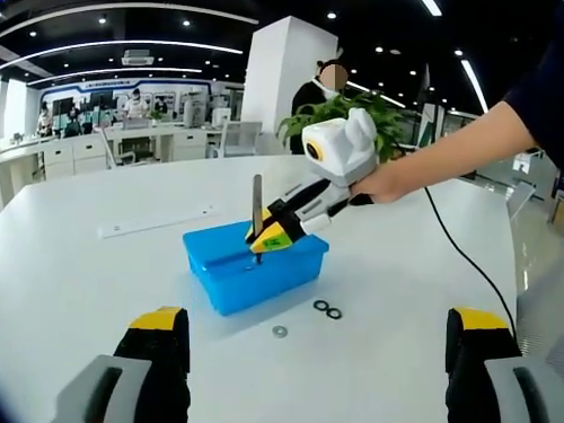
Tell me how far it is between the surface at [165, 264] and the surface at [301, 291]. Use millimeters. 203
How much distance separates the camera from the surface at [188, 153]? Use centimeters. 243.9
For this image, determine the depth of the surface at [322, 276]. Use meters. 0.330
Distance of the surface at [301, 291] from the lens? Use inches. 11.7
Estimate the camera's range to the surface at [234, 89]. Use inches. 218.0
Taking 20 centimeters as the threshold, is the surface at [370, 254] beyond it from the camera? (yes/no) yes
